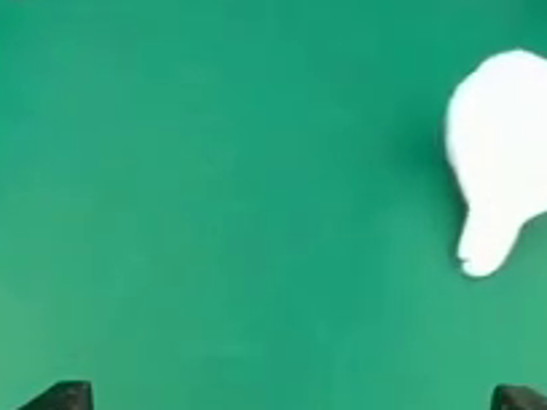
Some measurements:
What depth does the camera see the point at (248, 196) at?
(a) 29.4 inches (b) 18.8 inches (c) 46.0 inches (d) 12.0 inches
d
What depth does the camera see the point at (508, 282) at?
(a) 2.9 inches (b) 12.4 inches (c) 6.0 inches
b
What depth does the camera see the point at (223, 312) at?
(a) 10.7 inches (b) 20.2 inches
a
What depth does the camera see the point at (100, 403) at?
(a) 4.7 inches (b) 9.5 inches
b
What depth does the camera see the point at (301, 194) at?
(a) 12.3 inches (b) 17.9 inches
a
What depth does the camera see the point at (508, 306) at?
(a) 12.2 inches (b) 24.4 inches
a
